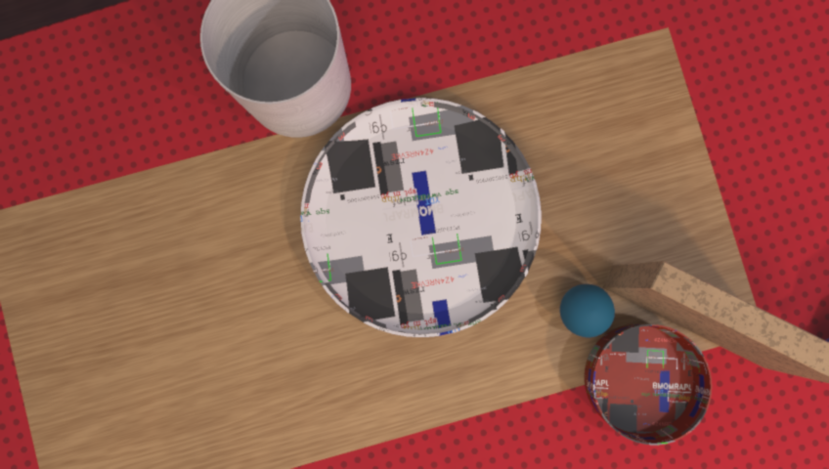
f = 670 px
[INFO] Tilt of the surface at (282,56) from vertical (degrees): 90
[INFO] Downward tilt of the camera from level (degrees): 86
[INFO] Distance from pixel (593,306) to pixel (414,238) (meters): 0.14
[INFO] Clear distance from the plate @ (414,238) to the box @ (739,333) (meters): 0.06
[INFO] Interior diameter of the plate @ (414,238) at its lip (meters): 0.18
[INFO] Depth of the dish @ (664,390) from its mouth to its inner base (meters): 0.03
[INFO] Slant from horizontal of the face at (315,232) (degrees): 35
